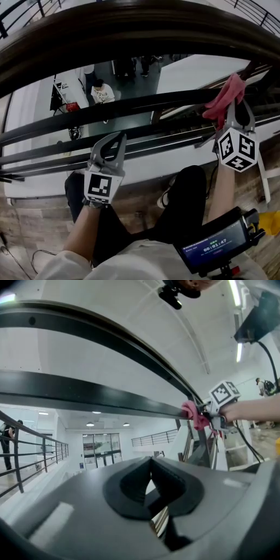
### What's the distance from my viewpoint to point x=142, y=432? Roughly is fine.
7.1 meters

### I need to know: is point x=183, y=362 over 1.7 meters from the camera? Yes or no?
yes

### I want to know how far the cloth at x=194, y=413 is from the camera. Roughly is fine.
0.3 meters

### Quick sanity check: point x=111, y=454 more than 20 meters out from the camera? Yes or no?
no

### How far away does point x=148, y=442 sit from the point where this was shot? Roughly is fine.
6.5 meters

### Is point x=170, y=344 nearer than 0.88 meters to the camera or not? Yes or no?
no

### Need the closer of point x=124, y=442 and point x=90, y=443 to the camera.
point x=90, y=443

